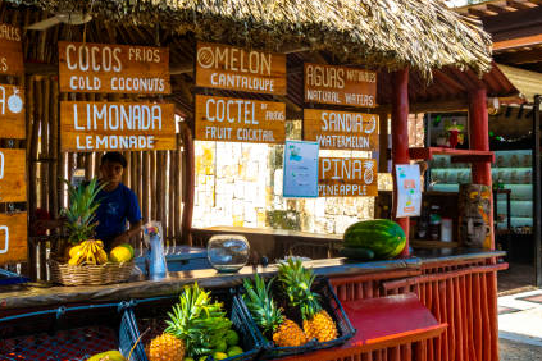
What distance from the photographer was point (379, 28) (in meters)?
4.71

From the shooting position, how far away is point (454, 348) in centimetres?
546

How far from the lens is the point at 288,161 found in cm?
480

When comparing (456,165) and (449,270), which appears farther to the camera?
(456,165)

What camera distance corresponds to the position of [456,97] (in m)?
6.35

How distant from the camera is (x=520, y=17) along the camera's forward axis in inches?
337

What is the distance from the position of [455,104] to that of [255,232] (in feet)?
13.4

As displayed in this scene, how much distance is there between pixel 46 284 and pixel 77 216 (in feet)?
1.37

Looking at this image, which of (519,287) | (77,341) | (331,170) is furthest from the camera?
(519,287)

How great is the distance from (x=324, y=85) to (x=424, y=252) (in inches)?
71.2

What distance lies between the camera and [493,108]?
255 inches

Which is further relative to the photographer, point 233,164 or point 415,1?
point 233,164

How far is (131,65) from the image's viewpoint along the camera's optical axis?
4036 millimetres

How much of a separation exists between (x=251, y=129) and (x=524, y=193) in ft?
31.6

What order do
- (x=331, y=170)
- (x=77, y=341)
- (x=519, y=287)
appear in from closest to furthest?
(x=77, y=341), (x=331, y=170), (x=519, y=287)

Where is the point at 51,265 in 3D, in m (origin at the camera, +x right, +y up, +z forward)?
(-1.24, -0.48, 3.62)

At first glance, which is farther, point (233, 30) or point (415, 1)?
point (415, 1)

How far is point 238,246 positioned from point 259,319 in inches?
21.9

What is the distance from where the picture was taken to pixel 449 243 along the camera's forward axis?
20.4 feet

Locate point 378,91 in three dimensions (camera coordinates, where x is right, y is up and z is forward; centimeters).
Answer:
(112, 93, 668)

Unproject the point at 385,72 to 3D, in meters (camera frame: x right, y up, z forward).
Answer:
(1.11, 1.06, 6.24)

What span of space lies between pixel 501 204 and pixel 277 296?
9209mm

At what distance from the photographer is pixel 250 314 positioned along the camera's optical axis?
399 cm
